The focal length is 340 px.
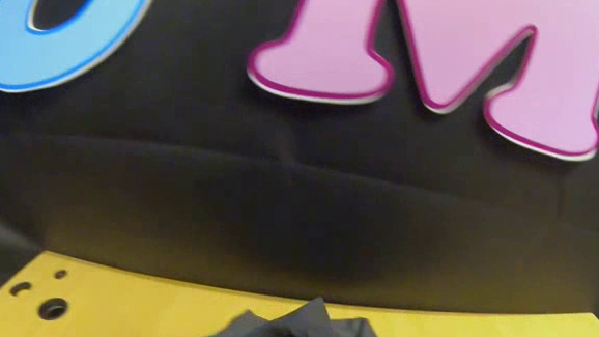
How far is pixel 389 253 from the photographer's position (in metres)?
0.369

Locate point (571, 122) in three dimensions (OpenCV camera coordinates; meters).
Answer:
(0.260, -0.071, 0.248)

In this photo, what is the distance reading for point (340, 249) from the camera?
0.372 metres

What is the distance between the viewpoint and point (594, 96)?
22.9cm

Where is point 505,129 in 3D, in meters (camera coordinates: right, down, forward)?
(0.187, -0.052, 0.268)

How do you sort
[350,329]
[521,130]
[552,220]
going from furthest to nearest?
[350,329]
[552,220]
[521,130]

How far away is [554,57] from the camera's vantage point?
225mm

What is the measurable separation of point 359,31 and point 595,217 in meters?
0.374

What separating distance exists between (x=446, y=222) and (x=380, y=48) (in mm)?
220

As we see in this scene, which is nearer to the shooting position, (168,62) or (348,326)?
(168,62)

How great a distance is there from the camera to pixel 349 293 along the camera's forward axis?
1.375ft

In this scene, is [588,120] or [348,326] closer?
[588,120]

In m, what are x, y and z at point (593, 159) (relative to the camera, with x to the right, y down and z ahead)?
(0.314, -0.035, 0.261)

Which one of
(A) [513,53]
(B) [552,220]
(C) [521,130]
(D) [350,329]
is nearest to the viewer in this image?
(A) [513,53]

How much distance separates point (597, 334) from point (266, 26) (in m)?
0.733

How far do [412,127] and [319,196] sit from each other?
122 mm

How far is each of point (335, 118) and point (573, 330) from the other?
0.572 meters

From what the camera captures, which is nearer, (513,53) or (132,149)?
(513,53)

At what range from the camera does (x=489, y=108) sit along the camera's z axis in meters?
0.263

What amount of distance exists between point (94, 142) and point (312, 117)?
0.243 m

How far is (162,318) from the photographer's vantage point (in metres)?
0.379

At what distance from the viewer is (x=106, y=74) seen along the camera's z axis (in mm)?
286

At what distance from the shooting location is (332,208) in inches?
13.53
